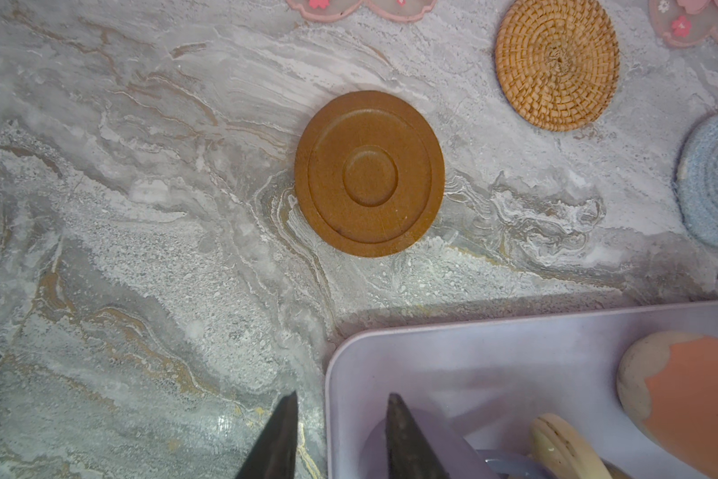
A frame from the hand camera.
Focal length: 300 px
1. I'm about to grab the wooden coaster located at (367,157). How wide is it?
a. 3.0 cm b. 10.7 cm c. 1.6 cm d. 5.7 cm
b.
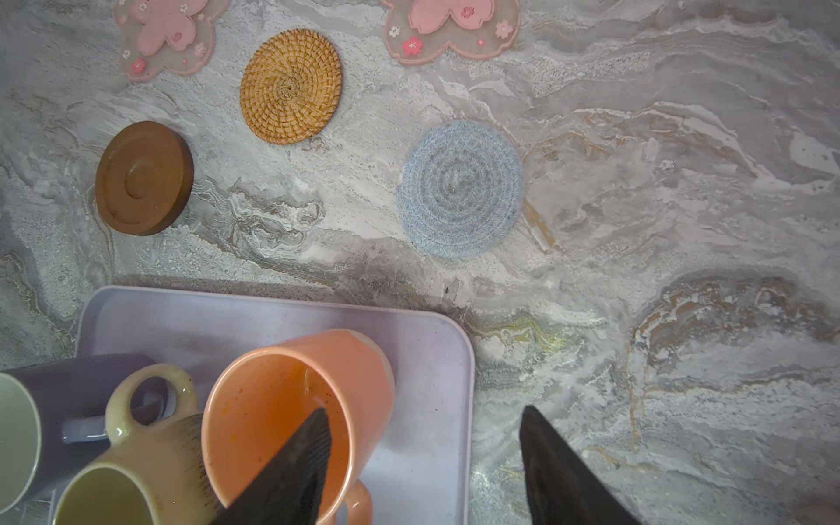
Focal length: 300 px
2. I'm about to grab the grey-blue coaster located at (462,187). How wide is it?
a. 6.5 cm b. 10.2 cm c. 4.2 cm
b.
